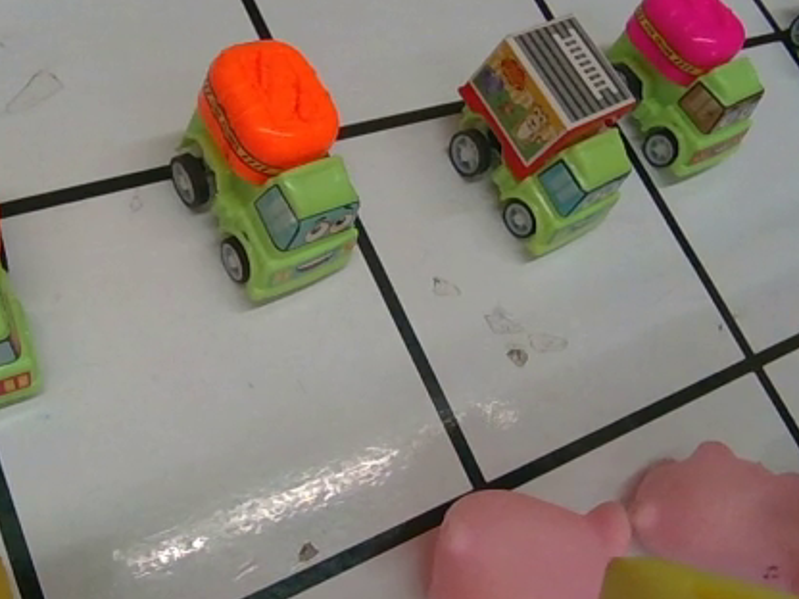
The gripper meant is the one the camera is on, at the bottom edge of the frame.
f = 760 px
<question>what sideways move puts the gripper in line with the magenta-top truck at (686, 62)?</question>
<answer>The TCP must translate sideways to align with the magenta-top truck at (686, 62), by 10.9 cm to the right.</answer>
<question>to point at the orange-top truck at (269, 167) how must the gripper move in left right and up down</question>
<answer>In its own frame, the gripper should go toward the orange-top truck at (269, 167) by 0.7 cm to the left and 2.9 cm up.</answer>
<question>Do I correct left or right to get aligned with the box-back truck at (548, 119)?</question>
<answer>For alignment with the box-back truck at (548, 119), the direction of travel is right.</answer>
